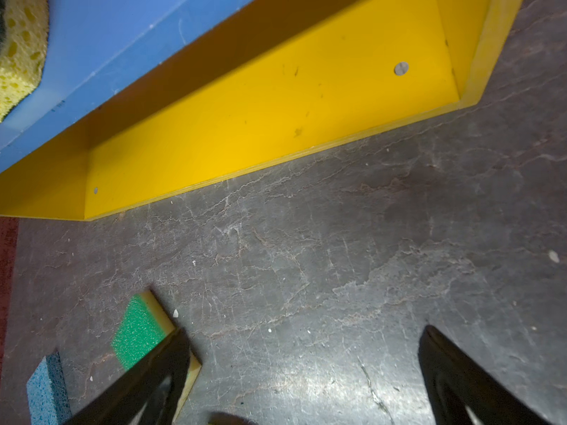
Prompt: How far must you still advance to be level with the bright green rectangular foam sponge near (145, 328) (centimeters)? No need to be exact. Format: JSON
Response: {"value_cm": 11}

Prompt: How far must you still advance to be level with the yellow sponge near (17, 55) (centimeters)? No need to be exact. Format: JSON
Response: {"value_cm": 8}

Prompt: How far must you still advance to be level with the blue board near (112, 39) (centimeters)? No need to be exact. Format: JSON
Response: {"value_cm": 5}

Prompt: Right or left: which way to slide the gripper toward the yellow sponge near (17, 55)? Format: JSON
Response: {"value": "left"}

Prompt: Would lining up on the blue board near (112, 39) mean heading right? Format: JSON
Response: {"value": false}

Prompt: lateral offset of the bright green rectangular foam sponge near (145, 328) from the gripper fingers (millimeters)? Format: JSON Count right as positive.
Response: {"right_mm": -168}

